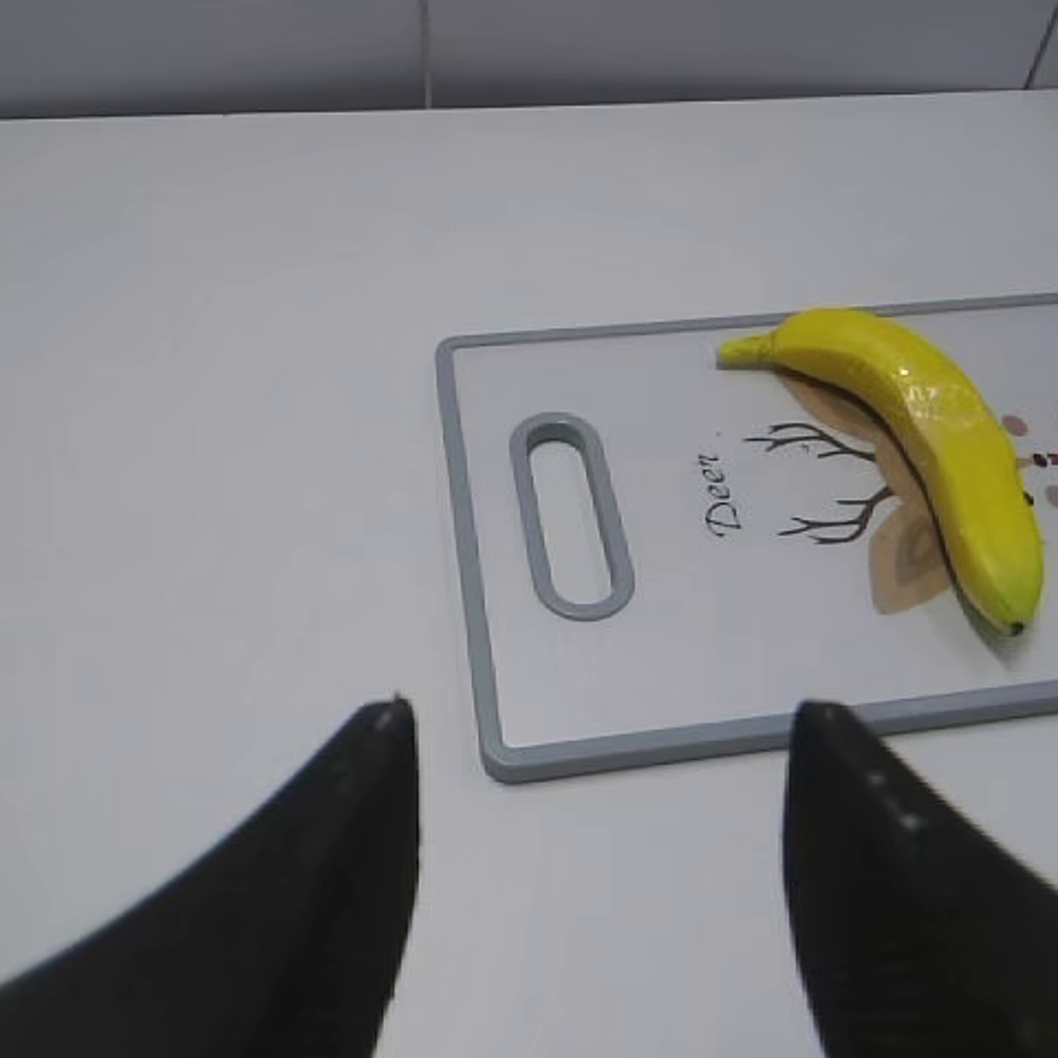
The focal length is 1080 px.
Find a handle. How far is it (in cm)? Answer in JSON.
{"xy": [563, 428], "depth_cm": 47.7}
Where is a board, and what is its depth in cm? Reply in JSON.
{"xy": [763, 534], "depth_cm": 44.0}
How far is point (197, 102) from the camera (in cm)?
65.5
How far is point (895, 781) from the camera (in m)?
0.097
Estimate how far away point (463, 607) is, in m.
0.413
